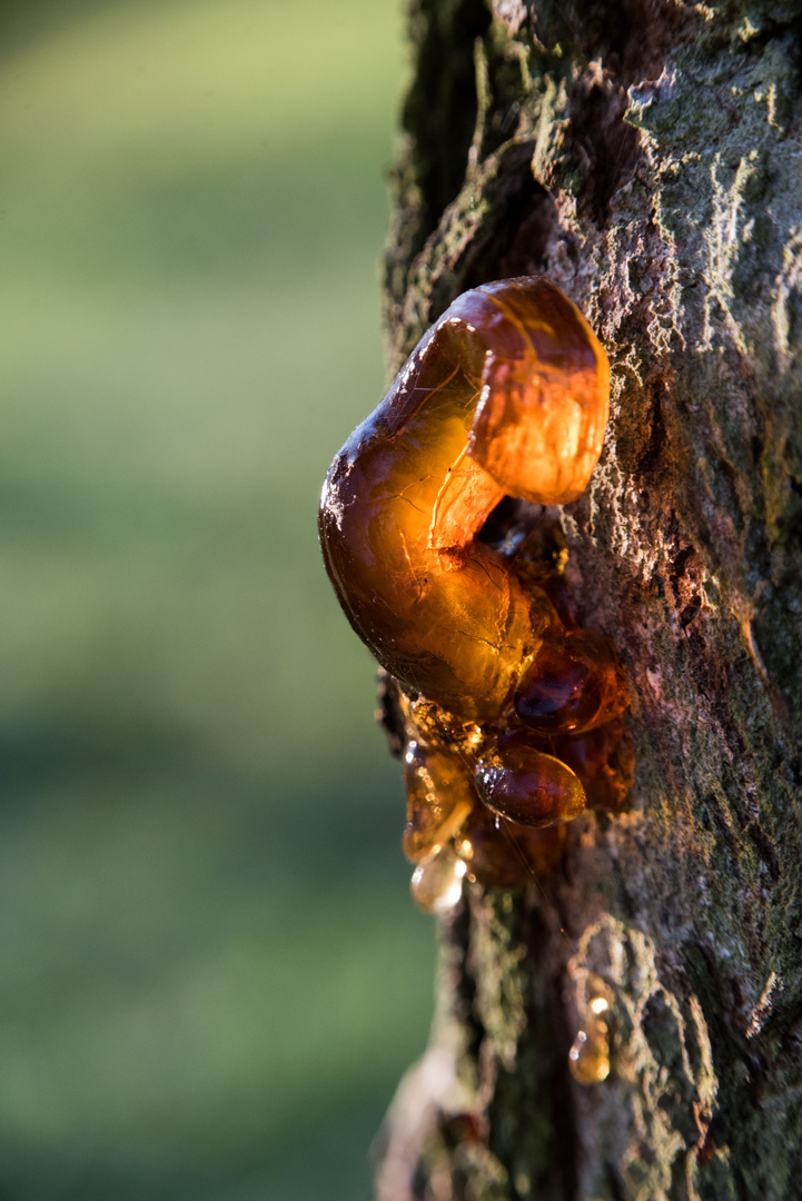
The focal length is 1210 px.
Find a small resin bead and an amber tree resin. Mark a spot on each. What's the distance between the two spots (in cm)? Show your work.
Small resin bead: pixel (434, 800), depth ≈ 11.7 cm
Amber tree resin: pixel (478, 594), depth ≈ 10.2 cm
Gap in the image plane ≈ 2.0 cm
Depth gap = 11.7 − 10.2 = 1.5 cm
Total distance = √(gap in the image plane² + depth gap²) = √(2.0² + 1.5²) = 2.5 cm
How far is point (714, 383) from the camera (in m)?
0.09
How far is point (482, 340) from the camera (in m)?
0.09
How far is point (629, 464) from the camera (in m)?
0.10
